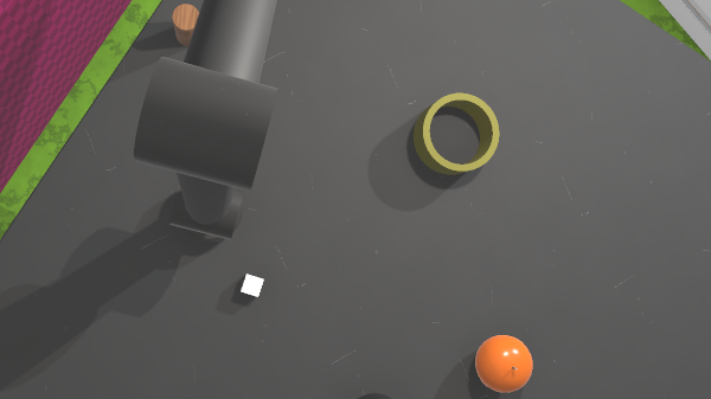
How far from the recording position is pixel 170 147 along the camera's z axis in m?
0.401

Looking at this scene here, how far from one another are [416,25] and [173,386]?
1.693 ft

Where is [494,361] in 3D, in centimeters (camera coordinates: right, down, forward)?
(15.8, 18.4, 92.0)

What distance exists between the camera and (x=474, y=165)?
3.071ft

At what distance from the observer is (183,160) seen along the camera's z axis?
407mm

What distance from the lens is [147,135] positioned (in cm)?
39.7

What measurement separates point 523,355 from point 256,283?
315mm

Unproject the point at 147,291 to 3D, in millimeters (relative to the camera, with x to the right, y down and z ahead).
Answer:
(-237, 105, 915)

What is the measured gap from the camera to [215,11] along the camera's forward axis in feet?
1.508

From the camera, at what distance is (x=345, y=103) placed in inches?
37.95

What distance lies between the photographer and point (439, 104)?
3.061ft

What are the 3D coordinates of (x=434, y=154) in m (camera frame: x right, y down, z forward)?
(0.091, -0.052, 0.929)

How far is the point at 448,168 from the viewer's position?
0.932 metres

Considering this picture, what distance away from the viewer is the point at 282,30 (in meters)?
0.956

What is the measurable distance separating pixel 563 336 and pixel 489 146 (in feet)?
0.839
